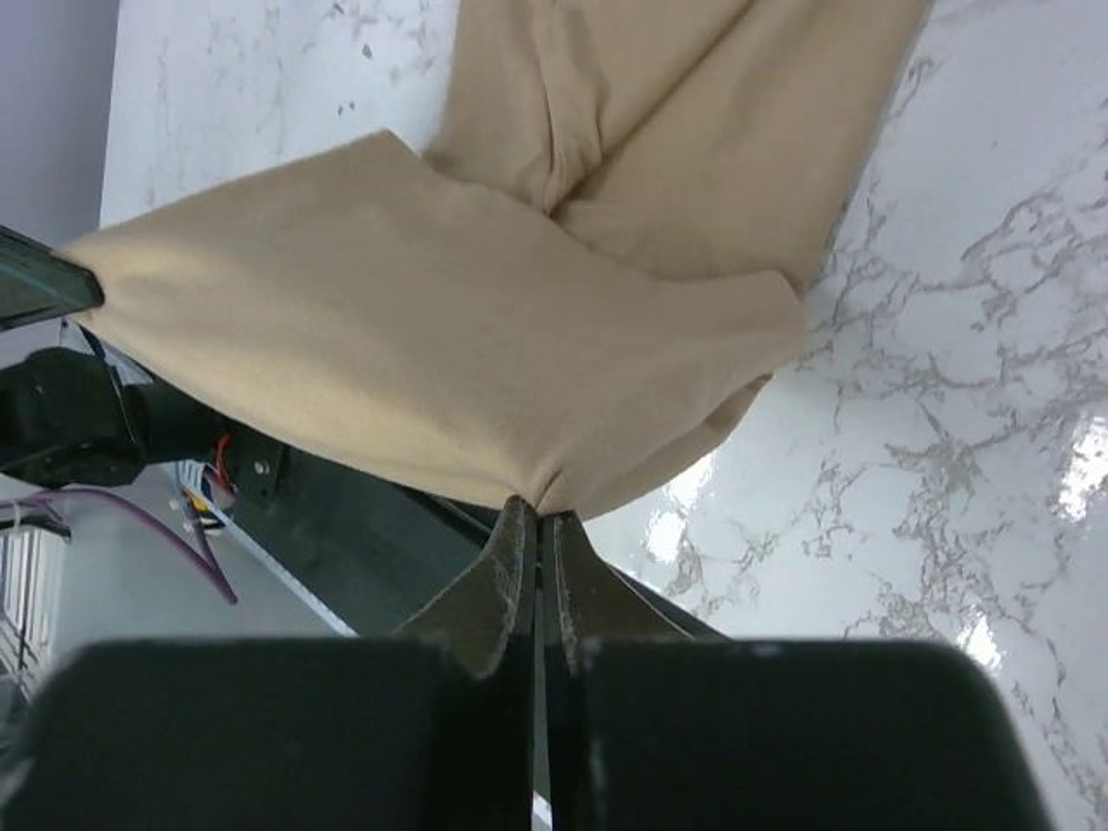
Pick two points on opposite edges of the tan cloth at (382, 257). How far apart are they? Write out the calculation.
True size: about 29.0 cm
Opposite edges: (70, 257), (819, 257)
Size in pixels = 819 - 70 = 749 px
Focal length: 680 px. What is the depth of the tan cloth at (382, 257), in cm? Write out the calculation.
Depth = focal length * true size / size in pixels = 680 * 29.0 / 749 = 26.3 cm
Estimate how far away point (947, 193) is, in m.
0.252
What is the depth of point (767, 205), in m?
0.282
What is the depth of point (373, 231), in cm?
26.9
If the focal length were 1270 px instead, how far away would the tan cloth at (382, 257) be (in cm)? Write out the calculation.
Depth = focal length * true size / size in pixels = 1270 * 29.0 / 749 = 49.2 cm
